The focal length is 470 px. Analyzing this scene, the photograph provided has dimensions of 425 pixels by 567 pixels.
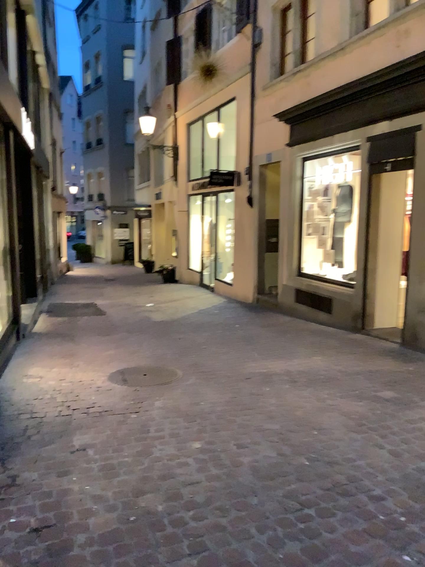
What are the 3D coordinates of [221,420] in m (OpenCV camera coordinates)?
(0.07, 1.03, 3.38)

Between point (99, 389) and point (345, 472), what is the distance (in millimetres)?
2208

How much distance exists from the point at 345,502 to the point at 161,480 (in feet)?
3.14

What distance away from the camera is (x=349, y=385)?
4148 millimetres

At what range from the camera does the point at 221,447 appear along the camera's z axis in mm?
2945

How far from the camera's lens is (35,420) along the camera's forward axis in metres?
3.31

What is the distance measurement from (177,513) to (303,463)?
855 mm

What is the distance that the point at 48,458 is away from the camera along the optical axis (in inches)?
109

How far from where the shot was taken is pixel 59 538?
2059 millimetres

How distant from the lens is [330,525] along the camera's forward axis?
7.10 ft

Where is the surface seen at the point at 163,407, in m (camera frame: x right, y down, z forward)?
(-0.37, 1.01, 3.65)

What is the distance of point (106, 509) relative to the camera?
2.27m

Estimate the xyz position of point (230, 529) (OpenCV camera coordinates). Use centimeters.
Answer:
(8, 114, 213)

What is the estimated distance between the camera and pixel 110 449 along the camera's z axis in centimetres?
289

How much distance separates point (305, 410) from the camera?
3.59m
